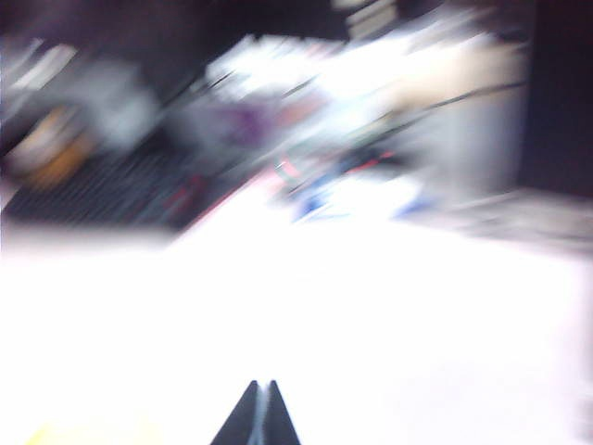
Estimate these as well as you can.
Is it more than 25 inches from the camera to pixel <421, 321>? no
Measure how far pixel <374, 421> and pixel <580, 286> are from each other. 28.8 centimeters
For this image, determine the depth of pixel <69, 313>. 58.3 centimeters
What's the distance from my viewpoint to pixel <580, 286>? 48.8 centimeters
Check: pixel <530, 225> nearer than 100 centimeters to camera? yes
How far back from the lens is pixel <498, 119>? 51.3 centimeters
